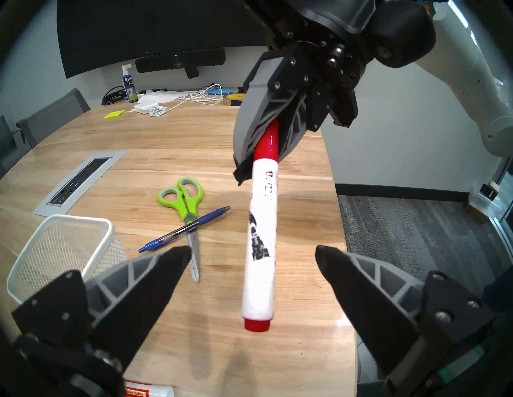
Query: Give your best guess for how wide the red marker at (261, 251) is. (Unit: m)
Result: 0.016 m
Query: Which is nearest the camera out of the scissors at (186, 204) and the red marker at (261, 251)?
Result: Should be the red marker.
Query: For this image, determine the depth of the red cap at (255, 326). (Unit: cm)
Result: Roughly 9.5 cm from the viewpoint.
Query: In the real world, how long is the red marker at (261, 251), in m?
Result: 0.121 m.
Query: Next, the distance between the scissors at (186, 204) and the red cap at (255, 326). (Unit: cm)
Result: Approximately 26.2 cm.
